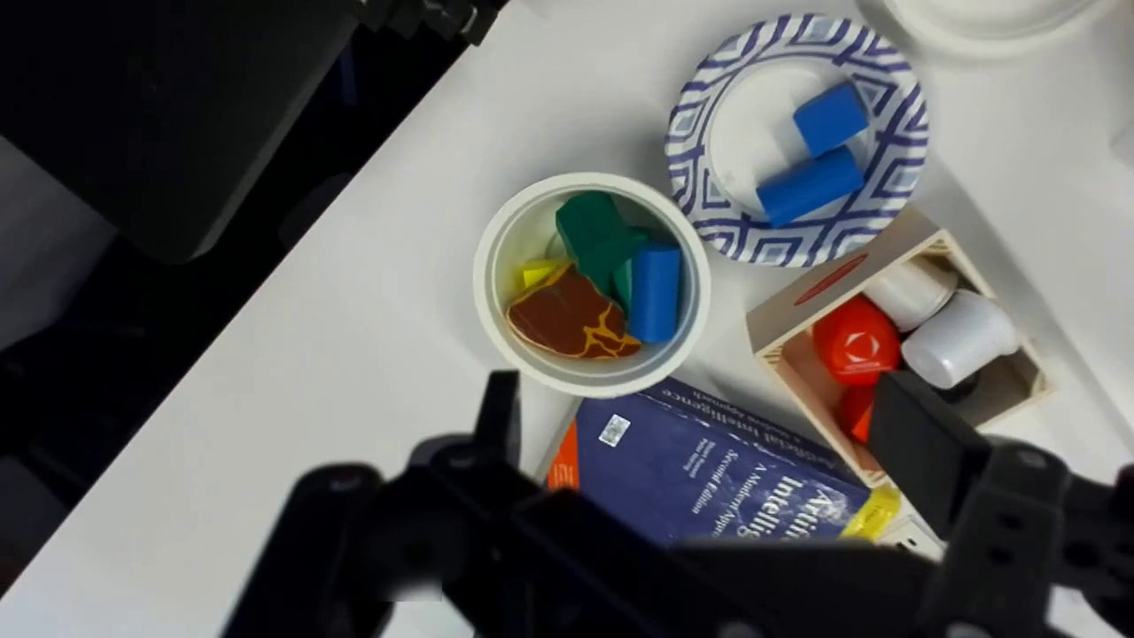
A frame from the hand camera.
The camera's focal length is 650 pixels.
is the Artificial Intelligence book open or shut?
shut

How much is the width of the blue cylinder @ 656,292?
0.034 metres

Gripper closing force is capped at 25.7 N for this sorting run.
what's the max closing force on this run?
25.7 N

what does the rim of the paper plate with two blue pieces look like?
It has a blue and white geometric diamond-like pattern.

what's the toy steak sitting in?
It's in the deep white bowl, along with some green, blue and yellow pieces.

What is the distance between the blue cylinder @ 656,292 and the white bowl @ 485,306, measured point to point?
0.116 metres

